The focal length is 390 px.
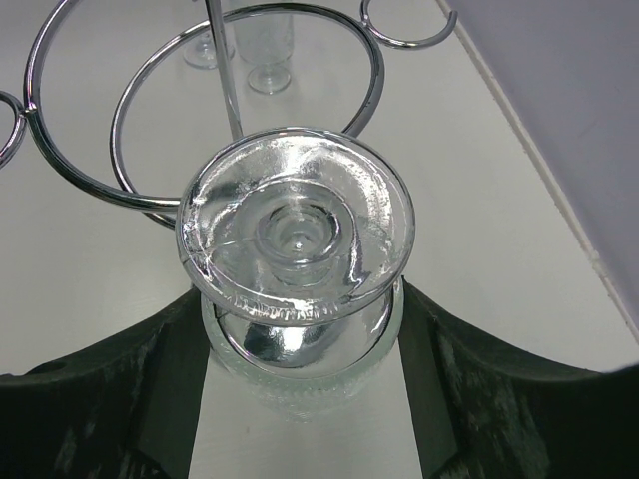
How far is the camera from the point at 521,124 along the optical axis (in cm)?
48.2

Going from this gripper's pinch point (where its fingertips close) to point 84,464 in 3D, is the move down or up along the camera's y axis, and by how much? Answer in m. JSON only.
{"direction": "down", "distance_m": 0.020}

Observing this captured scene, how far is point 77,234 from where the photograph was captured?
0.391 metres

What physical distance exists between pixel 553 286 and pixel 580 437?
378 millimetres

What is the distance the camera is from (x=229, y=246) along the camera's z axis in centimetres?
9.9

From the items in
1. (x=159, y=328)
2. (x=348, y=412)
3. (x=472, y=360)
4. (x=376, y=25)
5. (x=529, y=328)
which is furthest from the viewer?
(x=376, y=25)

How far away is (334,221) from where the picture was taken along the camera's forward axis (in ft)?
0.336

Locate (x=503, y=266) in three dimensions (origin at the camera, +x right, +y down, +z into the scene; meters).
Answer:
(0.179, 0.025, 0.384)

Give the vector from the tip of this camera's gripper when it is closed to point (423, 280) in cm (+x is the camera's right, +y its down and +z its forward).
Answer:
(10.3, 1.8, 22.6)

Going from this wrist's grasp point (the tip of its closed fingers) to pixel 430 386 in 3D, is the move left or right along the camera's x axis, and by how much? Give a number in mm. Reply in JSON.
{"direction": "right", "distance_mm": 35}

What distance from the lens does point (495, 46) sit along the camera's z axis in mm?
520

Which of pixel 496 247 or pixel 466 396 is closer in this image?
pixel 466 396

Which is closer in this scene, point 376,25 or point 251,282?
point 251,282

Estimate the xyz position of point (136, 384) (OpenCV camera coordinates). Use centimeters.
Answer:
(-4.1, 3.1, 8.5)

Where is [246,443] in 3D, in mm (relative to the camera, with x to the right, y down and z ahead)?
(-60, 158, 304)

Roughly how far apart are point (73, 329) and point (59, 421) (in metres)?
0.339

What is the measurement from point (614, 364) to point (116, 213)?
1.621ft

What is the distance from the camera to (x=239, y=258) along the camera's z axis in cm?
9.8

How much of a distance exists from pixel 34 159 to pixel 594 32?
1.954ft

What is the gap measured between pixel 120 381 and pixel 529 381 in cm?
7.5

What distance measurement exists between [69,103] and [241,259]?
0.515m

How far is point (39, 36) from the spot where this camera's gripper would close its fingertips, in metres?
0.161

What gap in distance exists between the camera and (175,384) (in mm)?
106

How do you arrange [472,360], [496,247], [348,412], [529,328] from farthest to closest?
1. [496,247]
2. [529,328]
3. [348,412]
4. [472,360]

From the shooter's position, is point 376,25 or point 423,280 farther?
point 376,25

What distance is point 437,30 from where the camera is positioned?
0.572m

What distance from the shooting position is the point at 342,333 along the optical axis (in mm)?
115
